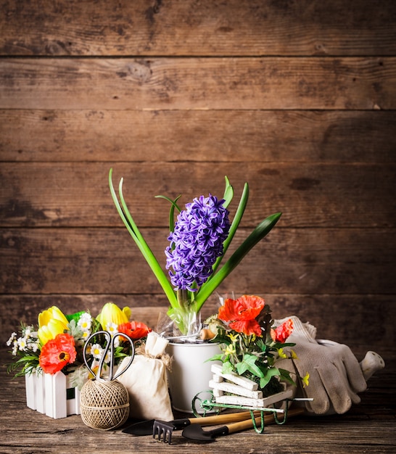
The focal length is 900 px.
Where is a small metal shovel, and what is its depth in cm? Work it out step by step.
Location: (229, 428)
Opposite edges: (183, 436), (303, 411)
Size in the image = √((303 - 183)² + (436 - 411)²) = 123 px
Actual size ≈ 17.8 cm
Distance = focal length · actual size / size in the image = 900 · 17.8 / 123 = 130.2 cm
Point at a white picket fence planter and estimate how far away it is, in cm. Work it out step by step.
Location: (51, 394)
Opposite edges: (25, 381), (79, 408)
Size in the image = √((79 - 25)² + (408 - 381)²) = 60 px
Actual size ≈ 9.3 cm
Distance = focal length · actual size / size in the image = 900 · 9.3 / 60 = 139.5 cm
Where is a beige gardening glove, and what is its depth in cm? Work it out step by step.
Location: (323, 370)
Opposite edges: (284, 318), (349, 407)
Size in the image = √((349 - 284)² + (407 - 318)²) = 110 px
Actual size ≈ 17.3 cm
Distance = focal length · actual size / size in the image = 900 · 17.3 / 110 = 141.5 cm
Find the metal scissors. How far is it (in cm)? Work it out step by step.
Location: (105, 352)
Opposite edges: (99, 379), (116, 333)
Size in the image = √((116 - 99)² + (379 - 333)²) = 49 px
Actual size ≈ 7.4 cm
Distance = focal length · actual size / size in the image = 900 · 7.4 / 49 = 135.9 cm
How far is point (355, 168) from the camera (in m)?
1.857
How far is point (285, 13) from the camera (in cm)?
185.7
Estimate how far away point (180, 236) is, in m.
1.346
